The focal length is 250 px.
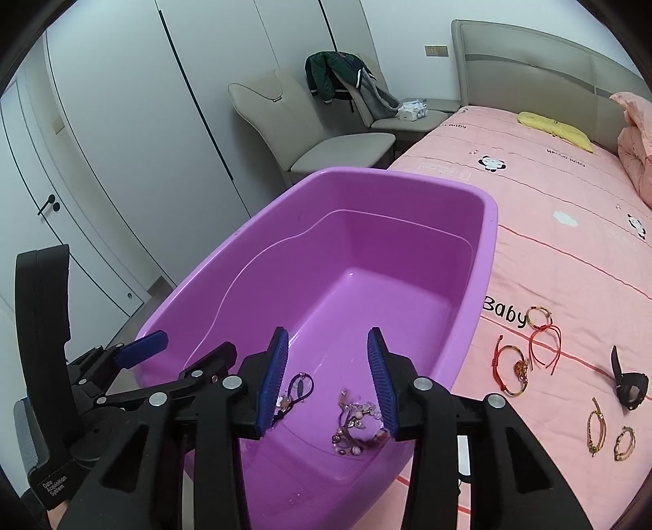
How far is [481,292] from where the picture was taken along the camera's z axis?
0.148 m

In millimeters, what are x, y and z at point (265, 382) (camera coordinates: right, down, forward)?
(-23, 38, 83)

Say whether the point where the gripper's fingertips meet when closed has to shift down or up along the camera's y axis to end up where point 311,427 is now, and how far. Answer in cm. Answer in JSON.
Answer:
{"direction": "down", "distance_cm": 15.3}

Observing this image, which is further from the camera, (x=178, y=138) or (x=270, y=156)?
(x=270, y=156)

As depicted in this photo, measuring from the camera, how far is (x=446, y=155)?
68.1 centimetres

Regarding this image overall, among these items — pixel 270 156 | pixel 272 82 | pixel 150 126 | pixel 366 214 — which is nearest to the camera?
pixel 366 214

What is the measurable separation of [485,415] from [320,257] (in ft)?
1.101

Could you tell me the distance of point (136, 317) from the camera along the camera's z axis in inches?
51.69

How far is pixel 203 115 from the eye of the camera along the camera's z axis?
0.804 m

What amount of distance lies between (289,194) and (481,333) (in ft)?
1.065

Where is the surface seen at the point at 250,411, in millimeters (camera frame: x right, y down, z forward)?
(-25, 42, 69)

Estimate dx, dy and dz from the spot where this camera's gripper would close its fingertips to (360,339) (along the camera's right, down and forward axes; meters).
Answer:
(0.045, 0.051, 0.219)

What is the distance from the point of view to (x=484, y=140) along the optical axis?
28.50 inches

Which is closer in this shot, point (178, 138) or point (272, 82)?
point (178, 138)

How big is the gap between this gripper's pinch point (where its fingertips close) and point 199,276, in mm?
180

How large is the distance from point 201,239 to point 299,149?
2.007 ft

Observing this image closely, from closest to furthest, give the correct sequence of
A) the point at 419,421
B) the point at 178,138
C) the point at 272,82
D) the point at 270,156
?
the point at 419,421
the point at 178,138
the point at 272,82
the point at 270,156

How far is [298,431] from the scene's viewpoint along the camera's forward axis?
0.276 m

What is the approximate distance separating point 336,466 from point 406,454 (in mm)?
196

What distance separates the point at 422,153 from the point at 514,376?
28.36 inches

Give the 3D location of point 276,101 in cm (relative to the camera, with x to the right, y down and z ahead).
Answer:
(-22.7, -78.1, 89.0)

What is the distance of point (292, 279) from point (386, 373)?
276 mm

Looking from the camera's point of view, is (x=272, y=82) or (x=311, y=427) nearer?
(x=311, y=427)

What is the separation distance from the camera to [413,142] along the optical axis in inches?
42.75

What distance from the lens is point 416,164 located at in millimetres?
665

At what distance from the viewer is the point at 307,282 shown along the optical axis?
375mm

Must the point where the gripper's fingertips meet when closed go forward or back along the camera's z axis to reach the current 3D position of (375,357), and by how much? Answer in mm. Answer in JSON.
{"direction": "back", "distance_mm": 27}
